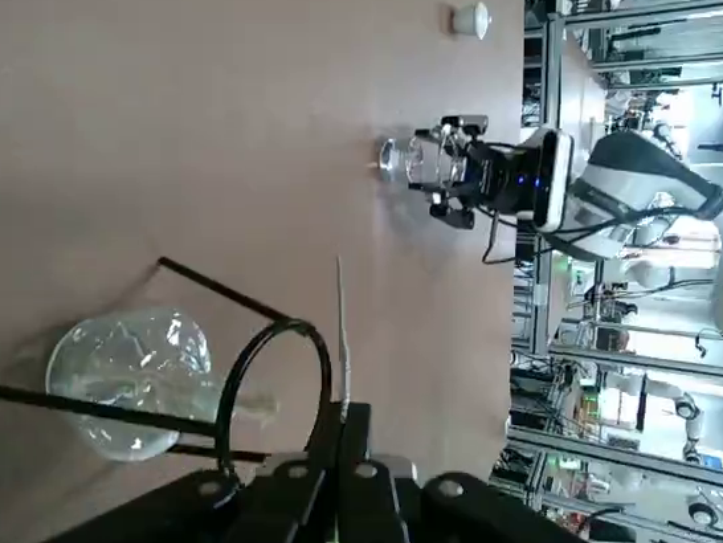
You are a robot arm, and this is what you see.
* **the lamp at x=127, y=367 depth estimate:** 25.9 cm
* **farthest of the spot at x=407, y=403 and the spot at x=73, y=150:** the spot at x=407, y=403
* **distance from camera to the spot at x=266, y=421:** 43.3 cm
